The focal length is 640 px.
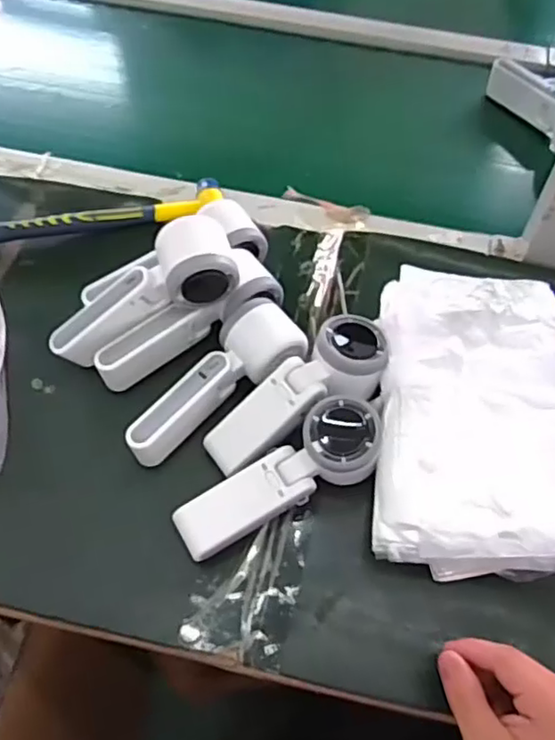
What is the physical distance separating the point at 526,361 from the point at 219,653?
1.058 ft

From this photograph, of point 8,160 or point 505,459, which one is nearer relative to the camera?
point 505,459

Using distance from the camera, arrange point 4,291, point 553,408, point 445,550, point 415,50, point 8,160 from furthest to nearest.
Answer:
point 415,50 → point 8,160 → point 4,291 → point 553,408 → point 445,550

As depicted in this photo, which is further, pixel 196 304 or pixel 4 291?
pixel 4 291

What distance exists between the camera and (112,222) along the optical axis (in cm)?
63.1

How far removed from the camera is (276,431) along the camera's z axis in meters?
0.491

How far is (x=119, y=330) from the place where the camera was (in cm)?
53.5

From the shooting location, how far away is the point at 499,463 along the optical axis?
18.37 inches

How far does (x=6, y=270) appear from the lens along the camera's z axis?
62.4 cm

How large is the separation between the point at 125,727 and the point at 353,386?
80.6 cm

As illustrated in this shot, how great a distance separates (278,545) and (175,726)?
72.7cm

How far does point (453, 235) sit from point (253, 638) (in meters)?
0.429

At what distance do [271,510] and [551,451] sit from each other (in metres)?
0.215

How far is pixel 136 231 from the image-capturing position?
62.9cm

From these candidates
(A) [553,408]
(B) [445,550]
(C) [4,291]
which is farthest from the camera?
(C) [4,291]

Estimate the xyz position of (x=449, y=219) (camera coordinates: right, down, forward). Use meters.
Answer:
(0.256, -0.222, 0.955)

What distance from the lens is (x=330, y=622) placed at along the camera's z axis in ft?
1.485

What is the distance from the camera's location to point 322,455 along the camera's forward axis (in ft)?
1.521

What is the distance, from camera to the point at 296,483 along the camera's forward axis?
0.476 meters

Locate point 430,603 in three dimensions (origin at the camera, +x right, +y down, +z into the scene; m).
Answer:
(0.112, 0.170, 0.458)

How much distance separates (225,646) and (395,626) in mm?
121

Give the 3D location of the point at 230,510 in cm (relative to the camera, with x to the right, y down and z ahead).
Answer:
(-3.4, 10.4, 46.9)

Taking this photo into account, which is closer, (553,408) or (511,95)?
(553,408)
